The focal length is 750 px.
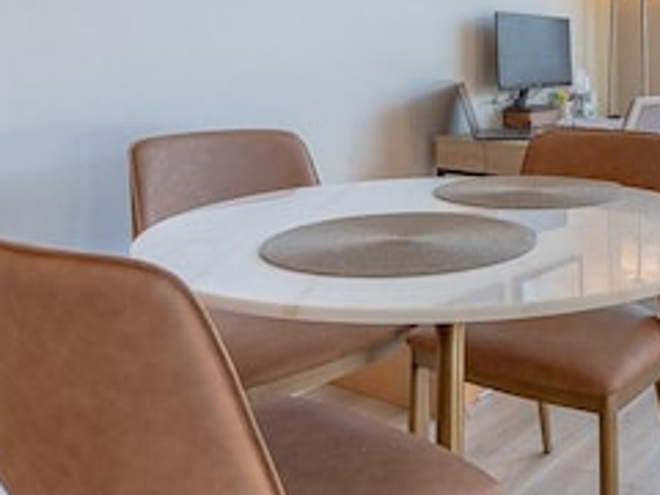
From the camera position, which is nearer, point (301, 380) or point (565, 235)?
point (565, 235)

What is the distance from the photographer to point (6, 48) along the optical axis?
1.89m

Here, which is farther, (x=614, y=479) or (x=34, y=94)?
(x=34, y=94)

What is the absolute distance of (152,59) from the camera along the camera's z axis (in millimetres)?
2115

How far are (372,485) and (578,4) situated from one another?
122 inches

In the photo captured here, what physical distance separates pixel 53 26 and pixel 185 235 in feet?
3.01

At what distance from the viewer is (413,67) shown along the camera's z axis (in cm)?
276

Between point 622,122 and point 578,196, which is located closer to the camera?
point 578,196

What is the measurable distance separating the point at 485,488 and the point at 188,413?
1.55 ft

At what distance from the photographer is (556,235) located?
115 cm

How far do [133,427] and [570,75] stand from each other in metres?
2.91

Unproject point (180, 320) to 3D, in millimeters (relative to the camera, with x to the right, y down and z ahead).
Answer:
(-105, 50, 654)

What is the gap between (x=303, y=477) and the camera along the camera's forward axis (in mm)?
1016

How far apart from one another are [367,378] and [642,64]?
2295 millimetres

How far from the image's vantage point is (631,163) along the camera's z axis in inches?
64.3

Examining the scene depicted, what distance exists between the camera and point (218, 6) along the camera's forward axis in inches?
86.9

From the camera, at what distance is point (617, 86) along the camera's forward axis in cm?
374

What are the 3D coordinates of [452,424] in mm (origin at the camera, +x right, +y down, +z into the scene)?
(204, 277, 1252)

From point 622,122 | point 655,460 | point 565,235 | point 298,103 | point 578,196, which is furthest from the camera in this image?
point 622,122

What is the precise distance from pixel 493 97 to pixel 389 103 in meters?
0.59

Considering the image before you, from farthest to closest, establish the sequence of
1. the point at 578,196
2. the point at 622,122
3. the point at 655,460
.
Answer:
the point at 622,122, the point at 655,460, the point at 578,196

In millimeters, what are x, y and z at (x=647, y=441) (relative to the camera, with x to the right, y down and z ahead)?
(858, 530, 1997)

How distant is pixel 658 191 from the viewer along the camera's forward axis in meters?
1.58
